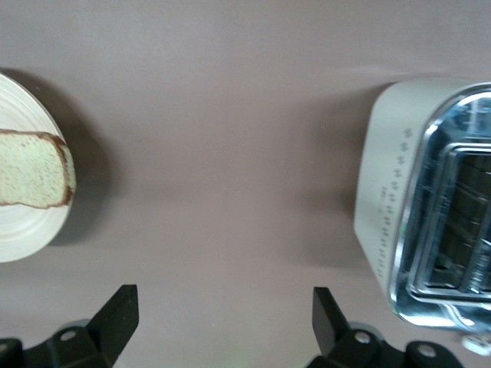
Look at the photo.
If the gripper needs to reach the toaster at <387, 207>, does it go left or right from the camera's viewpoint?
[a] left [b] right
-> [b]
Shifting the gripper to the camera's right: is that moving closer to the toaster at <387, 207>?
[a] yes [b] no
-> [a]
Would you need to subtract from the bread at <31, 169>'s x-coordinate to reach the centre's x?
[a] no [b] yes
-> [a]
